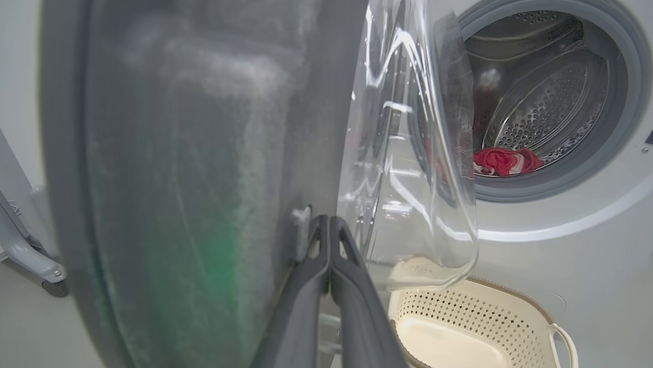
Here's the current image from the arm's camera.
(1) What is the distance between the spot at pixel (x=503, y=99) and the spot at pixel (x=525, y=189), measured point to point?
a. 6.3 inches b. 3.8 inches
Solution: a. 6.3 inches
(2) What is the distance between the spot at pixel (x=583, y=225) and the spot at pixel (x=483, y=348), measured point to point?
a. 11.4 inches b. 5.4 inches
Solution: a. 11.4 inches
(3) What is the distance between the spot at pixel (x=626, y=70) and the spot at pixel (x=432, y=336), measured point to point?
a. 121.0 inches b. 37.4 inches c. 20.8 inches d. 67.3 inches
Solution: c. 20.8 inches
(4) what is distance of the spot at pixel (x=483, y=348) to the camera
a. 12.7 inches b. 19.8 inches
Solution: b. 19.8 inches
(5) Depth reading at the spot at pixel (x=626, y=70)?
a. 7.4 inches b. 22.1 inches c. 12.8 inches d. 4.3 inches
Solution: c. 12.8 inches
(6) What is the depth value of the spot at pixel (x=583, y=225)?
a. 8.0 inches b. 16.1 inches c. 22.8 inches d. 11.4 inches
Solution: b. 16.1 inches
(7) Give the range difference of the spot at pixel (x=432, y=336) relative to the spot at pixel (x=525, y=189).
a. 5.6 inches b. 3.6 inches
Solution: b. 3.6 inches
(8) Tell me how far into the scene the spot at pixel (x=503, y=99) sits, measured from the camera.
a. 4.0 inches b. 18.1 inches c. 8.5 inches
Solution: b. 18.1 inches
